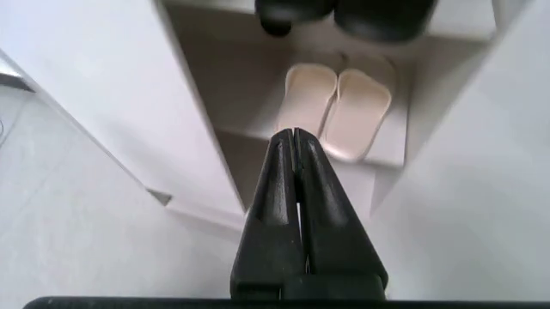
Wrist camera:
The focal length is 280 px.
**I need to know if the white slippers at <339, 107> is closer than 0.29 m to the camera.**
No

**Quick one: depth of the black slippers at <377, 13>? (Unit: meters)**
Roughly 0.274 m.

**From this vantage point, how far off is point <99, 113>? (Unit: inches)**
I'd say 17.9 in.

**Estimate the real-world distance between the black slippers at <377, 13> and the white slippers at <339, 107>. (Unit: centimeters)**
Close to 23.3 cm.

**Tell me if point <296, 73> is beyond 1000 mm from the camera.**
No

